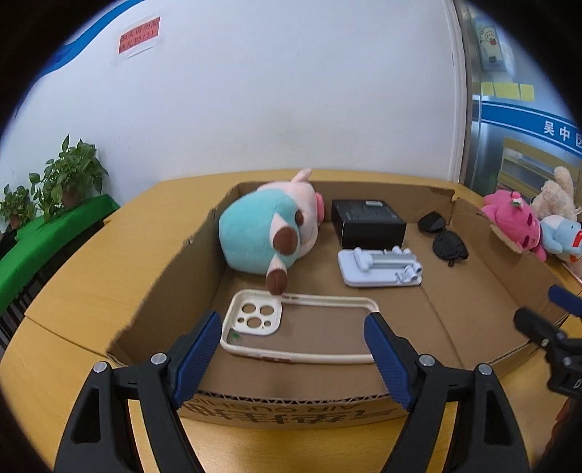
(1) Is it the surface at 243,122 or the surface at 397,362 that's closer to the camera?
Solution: The surface at 397,362
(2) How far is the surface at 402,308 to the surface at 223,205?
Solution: 25.6 centimeters
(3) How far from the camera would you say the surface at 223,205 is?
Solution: 28.7 centimeters
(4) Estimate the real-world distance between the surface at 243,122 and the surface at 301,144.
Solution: 23.1 centimeters
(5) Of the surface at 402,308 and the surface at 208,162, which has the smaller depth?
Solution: The surface at 402,308
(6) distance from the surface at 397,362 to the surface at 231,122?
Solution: 87.3 centimeters
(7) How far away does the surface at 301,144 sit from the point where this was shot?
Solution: 77.2 centimeters
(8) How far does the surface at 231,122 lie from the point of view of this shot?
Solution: 71.5 centimeters
